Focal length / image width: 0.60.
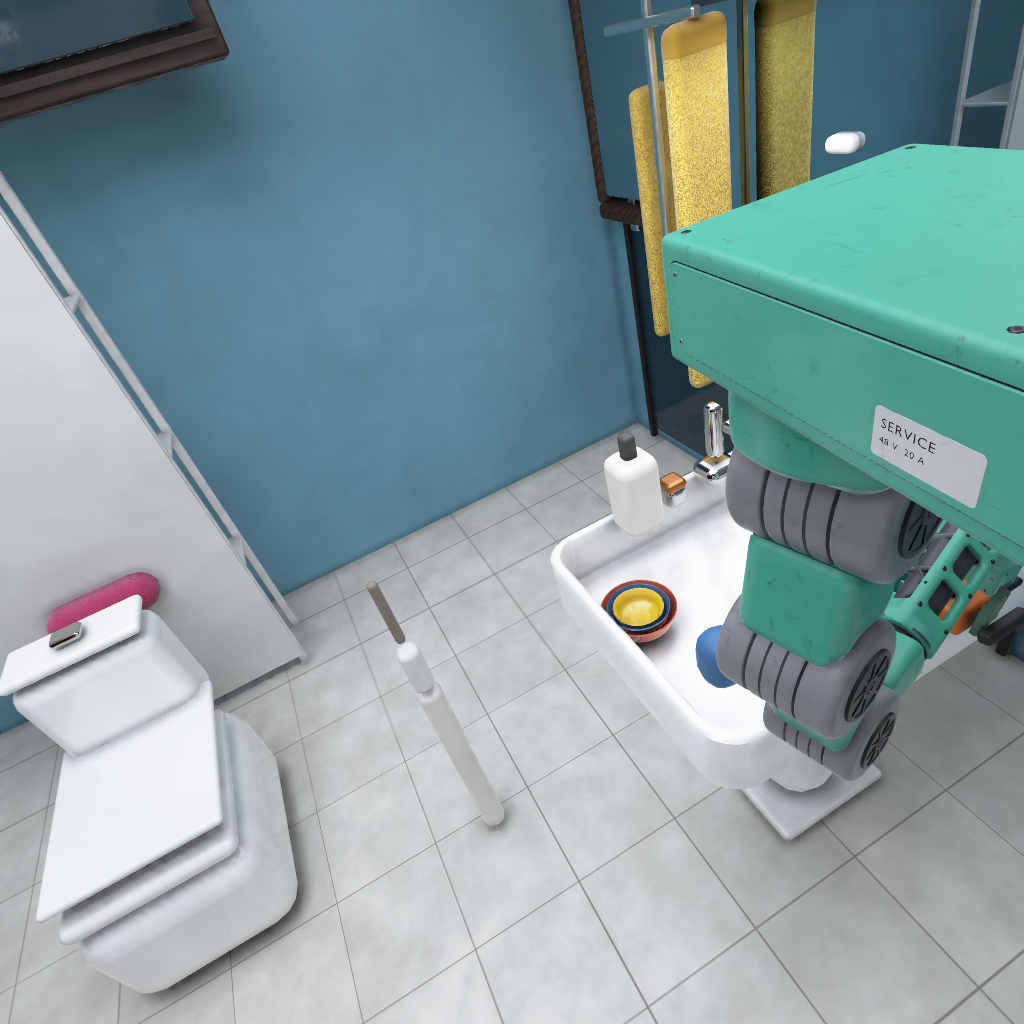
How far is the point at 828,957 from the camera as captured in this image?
138.1 centimetres

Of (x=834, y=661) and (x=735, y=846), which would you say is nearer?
(x=834, y=661)

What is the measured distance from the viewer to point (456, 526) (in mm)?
2941

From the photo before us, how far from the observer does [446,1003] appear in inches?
58.55

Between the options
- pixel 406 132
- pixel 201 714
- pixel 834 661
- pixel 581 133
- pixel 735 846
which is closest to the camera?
pixel 834 661

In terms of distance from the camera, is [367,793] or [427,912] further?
[367,793]

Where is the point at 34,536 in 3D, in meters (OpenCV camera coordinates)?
(-1.396, 0.072, 1.846)

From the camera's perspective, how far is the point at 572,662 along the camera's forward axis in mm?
2170

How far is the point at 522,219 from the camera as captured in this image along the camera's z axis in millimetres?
2507

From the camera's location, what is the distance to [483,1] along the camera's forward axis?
210.7 centimetres

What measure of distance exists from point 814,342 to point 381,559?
107.09 inches

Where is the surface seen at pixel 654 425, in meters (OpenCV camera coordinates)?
(0.694, -0.421, 3.077)

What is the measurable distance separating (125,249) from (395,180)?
0.917m

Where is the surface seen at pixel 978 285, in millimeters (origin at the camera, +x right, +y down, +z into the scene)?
(174, -85, 236)

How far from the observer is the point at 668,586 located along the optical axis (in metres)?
1.334

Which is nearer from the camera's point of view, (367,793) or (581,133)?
(367,793)

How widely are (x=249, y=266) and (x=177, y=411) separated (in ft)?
1.924

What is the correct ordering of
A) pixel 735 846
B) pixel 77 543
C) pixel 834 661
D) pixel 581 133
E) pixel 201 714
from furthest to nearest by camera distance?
pixel 581 133, pixel 77 543, pixel 201 714, pixel 735 846, pixel 834 661

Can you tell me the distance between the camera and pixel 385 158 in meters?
2.202

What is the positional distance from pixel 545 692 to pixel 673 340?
1.838m

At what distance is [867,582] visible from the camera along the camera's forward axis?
43.3 cm

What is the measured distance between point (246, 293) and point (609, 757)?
6.425 ft

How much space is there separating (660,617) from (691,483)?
35.2 cm
